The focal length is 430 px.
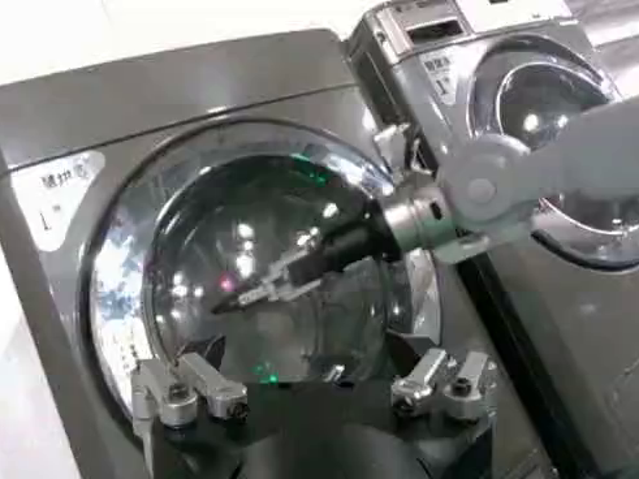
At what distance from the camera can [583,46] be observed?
4.156 feet

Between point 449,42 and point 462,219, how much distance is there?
0.814m

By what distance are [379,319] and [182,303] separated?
0.317 meters

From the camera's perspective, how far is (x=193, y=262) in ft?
2.117

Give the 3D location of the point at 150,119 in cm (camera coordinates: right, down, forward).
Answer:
(-27.8, -19.7, 68.7)

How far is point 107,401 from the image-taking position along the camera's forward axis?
536 mm

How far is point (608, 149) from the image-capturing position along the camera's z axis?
35.1cm

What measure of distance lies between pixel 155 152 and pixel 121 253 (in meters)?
0.175

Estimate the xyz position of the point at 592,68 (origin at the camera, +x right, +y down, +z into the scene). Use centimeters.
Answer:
(75.7, -47.6, 124.7)

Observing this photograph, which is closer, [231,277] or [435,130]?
[231,277]

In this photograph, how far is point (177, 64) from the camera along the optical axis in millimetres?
740

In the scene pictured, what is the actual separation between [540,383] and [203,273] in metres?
0.642

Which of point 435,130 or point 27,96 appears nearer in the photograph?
point 27,96

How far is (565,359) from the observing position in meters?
0.830

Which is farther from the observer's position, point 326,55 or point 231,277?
point 326,55

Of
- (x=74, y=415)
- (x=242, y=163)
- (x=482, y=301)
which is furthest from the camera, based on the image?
(x=482, y=301)

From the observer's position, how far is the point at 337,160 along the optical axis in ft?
2.460

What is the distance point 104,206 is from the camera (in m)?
0.613

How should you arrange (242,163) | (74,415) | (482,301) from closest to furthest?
1. (74,415)
2. (242,163)
3. (482,301)

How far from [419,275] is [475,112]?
1.634 feet

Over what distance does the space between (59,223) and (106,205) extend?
2.67 inches

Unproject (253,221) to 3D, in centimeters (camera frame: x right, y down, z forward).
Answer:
(-11.0, -2.9, 70.1)

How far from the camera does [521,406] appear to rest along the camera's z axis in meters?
0.795
